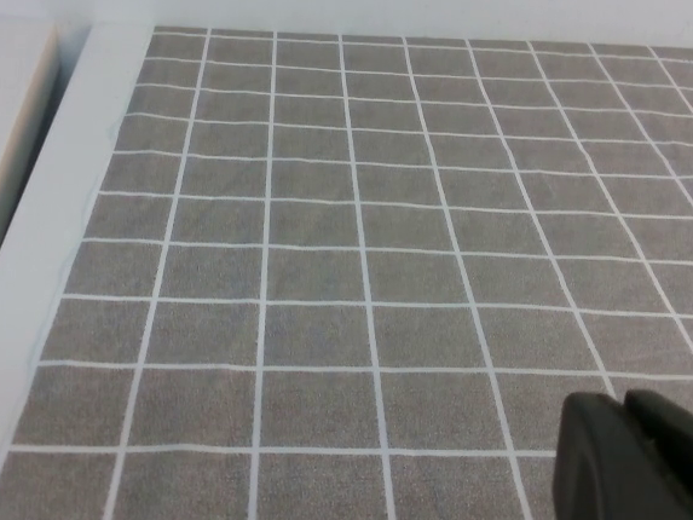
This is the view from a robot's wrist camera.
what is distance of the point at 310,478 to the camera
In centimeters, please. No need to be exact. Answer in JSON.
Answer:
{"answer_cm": 27}
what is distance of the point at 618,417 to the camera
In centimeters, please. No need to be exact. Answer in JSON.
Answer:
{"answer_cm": 10}
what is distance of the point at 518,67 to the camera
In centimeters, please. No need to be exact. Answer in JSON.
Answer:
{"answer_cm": 57}
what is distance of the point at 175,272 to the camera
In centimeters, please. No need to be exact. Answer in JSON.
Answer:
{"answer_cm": 35}
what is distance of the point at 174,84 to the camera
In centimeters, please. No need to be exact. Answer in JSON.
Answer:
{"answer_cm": 49}
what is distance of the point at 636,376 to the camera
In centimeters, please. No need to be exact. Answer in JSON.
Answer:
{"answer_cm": 33}
